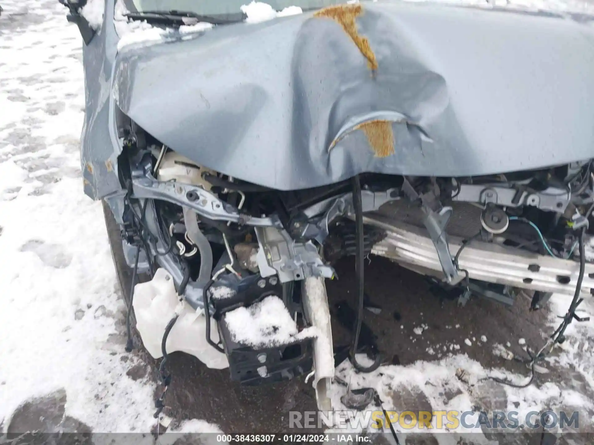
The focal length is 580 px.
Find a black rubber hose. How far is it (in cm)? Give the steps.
Pixel: (360, 276)
Endpoints: (357, 175), (362, 370)
Size in the image = √((362 - 357)² + (370 - 175)²) = 195 px
Actual size ≈ 53.1 cm
Depth = focal length × actual size / size in the image = 580 × 53.1 / 195 = 157.9 cm
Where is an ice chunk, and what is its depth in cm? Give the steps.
Pixel: (265, 324)
Endpoints: (225, 320), (314, 330)
Size in the image = √((314 - 225)² + (330 - 320)²) = 90 px
Actual size ≈ 24.3 cm
Depth = focal length × actual size / size in the image = 580 × 24.3 / 90 = 156.6 cm
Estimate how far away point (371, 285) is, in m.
2.325
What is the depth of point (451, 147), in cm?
138.9
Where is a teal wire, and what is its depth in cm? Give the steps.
Pixel: (539, 234)
Endpoints: (510, 216), (570, 255)
Size in the image = √((570 - 510)² + (255 - 216)²) = 72 px
Actual size ≈ 21.1 cm
Depth = focal length × actual size / size in the image = 580 × 21.1 / 72 = 170.0 cm
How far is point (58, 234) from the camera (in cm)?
254.9
